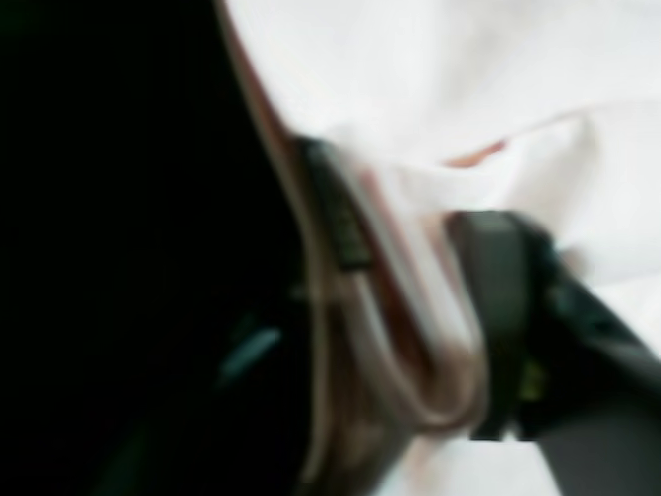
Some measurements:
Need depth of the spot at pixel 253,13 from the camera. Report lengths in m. Roughly 0.101m
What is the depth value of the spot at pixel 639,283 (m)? Roughly 0.134m
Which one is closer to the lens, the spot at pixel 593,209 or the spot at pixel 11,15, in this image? The spot at pixel 11,15
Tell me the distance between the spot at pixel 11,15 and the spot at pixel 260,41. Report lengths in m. Roughly 0.040m
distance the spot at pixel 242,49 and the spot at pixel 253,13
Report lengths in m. Roughly 0.007m
